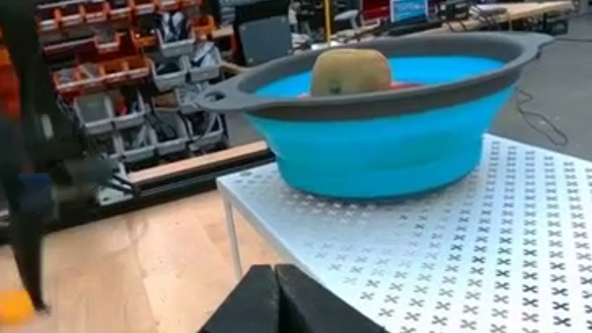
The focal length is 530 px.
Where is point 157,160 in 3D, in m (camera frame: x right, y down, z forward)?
(-0.638, -0.027, 2.355)

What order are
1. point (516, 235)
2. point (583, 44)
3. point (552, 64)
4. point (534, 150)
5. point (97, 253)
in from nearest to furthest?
point (516, 235)
point (534, 150)
point (97, 253)
point (552, 64)
point (583, 44)

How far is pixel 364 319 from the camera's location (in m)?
0.08

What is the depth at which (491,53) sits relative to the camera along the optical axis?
0.40 meters

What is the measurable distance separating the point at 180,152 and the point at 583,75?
3.72 m

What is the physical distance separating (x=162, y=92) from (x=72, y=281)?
6.094 feet

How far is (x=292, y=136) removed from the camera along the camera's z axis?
32.5cm

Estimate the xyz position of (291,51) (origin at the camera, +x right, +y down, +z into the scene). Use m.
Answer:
(-0.032, -0.518, 2.433)

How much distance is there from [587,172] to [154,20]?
2.16 meters

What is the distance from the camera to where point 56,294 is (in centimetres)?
54.7

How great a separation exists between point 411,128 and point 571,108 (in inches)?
158.97

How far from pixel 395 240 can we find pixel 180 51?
2.12 m

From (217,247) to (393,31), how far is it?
233.7 cm

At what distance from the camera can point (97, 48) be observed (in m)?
2.24

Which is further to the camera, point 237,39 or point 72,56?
point 237,39

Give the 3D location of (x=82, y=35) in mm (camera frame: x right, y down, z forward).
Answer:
(-930, -573, 2208)

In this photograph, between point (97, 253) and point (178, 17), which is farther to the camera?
point (178, 17)

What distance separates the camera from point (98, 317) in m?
0.50

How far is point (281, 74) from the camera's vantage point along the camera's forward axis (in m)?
0.44

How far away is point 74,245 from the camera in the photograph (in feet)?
2.16

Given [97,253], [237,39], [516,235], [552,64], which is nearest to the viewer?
[516,235]

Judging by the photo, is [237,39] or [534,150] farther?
[237,39]

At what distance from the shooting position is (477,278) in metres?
0.27
